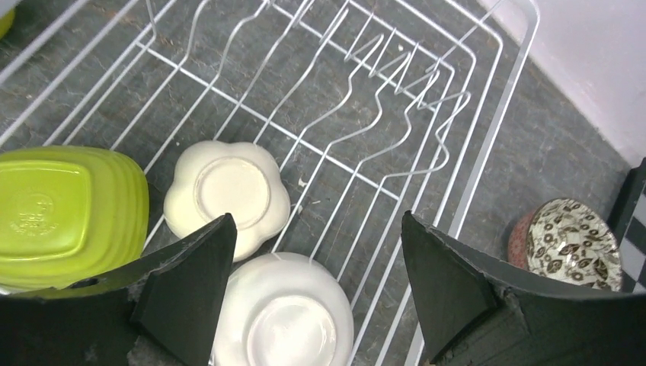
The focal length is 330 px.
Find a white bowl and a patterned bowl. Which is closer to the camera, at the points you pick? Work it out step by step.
White bowl: pixel (227, 174), depth ~ 23.5 cm
Patterned bowl: pixel (564, 247), depth ~ 35.9 cm
Depths: 23.5 < 35.9
Closer to the camera: white bowl
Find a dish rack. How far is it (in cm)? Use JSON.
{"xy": [346, 81], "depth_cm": 35.3}
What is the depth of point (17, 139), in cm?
26.2
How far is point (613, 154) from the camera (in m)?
0.437
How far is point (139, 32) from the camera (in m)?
0.306
